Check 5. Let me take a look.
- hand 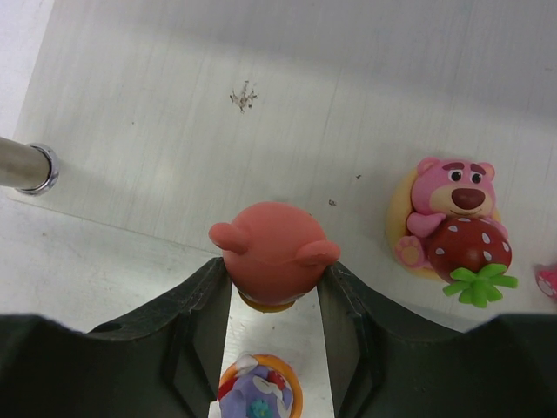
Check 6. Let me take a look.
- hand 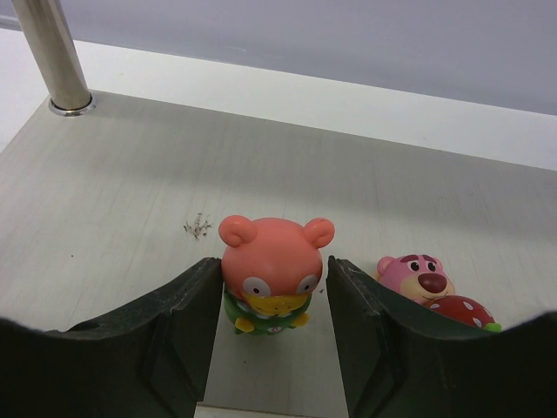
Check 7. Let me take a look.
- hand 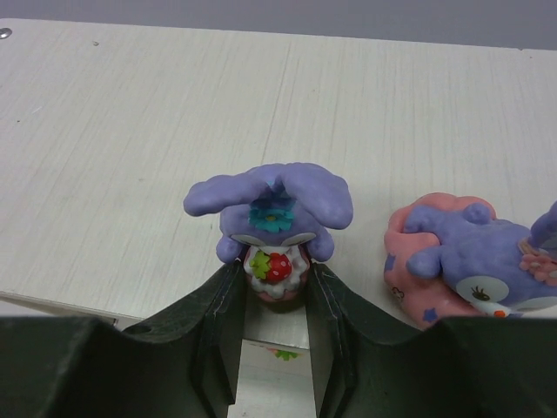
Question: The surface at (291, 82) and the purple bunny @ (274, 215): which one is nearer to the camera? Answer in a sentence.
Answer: Of the two, the surface at (291, 82) and the purple bunny @ (274, 215), the one nearest the camera is the purple bunny @ (274, 215).

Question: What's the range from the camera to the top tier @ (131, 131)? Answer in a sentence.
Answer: The distance between the lens and the top tier @ (131, 131) is 7.8 inches.

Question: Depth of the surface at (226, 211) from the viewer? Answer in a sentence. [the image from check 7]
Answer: The surface at (226, 211) is at a depth of 4.5 inches.

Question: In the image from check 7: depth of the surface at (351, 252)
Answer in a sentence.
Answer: Seen from the camera, the surface at (351, 252) lies at a depth of 6.2 inches.

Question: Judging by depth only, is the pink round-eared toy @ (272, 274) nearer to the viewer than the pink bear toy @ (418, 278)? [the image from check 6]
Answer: yes

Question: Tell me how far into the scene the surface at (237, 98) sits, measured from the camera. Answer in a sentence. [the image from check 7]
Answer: The camera is separated from the surface at (237, 98) by 8.1 inches.

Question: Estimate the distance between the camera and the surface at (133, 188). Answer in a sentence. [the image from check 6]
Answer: The camera depth at the surface at (133, 188) is 8.4 inches.

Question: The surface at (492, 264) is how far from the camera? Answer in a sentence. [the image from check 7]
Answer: The range from the camera to the surface at (492, 264) is 3.8 inches.

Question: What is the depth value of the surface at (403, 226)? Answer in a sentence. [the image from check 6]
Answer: The depth of the surface at (403, 226) is 8.8 inches.

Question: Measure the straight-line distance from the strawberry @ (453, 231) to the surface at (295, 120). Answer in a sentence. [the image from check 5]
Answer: The strawberry @ (453, 231) and the surface at (295, 120) are 4.0 inches apart.

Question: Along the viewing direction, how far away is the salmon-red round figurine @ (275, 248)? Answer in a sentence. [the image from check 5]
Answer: From the lens, the salmon-red round figurine @ (275, 248) is about 4.6 inches away.

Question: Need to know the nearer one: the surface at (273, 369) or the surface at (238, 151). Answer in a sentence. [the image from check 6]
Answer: Between the surface at (273, 369) and the surface at (238, 151), the one that comes first in depth is the surface at (273, 369).

